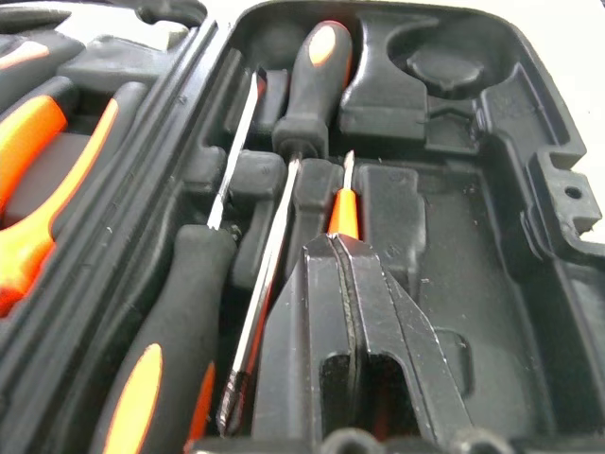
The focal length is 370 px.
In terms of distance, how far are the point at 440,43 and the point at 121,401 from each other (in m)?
0.194

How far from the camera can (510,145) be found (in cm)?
13.4

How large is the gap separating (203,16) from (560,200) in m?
0.177

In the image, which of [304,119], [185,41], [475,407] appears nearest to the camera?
[475,407]

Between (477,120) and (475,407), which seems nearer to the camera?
(475,407)

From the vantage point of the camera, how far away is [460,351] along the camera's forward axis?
113mm

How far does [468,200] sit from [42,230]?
146 millimetres

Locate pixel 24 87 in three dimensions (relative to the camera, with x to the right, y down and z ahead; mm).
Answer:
(-113, -57, 150)

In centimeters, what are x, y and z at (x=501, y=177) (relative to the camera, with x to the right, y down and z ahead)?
(7.3, -1.9, 13.7)

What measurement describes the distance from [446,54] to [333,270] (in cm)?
13.8

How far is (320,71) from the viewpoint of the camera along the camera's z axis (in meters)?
0.156

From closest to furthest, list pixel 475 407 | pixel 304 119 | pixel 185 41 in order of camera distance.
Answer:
pixel 475 407 < pixel 304 119 < pixel 185 41

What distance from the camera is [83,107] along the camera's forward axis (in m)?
0.155

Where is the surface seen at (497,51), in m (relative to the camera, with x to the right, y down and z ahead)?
(0.091, -0.083, 0.173)

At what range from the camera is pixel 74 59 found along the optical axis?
0.164m

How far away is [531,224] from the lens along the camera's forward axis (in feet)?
0.384

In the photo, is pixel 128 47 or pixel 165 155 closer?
pixel 165 155

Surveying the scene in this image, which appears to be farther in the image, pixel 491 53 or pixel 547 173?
pixel 491 53

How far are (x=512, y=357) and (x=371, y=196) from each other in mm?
65

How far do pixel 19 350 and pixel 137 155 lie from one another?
66 mm

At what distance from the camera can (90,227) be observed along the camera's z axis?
107 millimetres

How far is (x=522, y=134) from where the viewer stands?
5.37 inches

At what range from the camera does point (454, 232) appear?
137mm
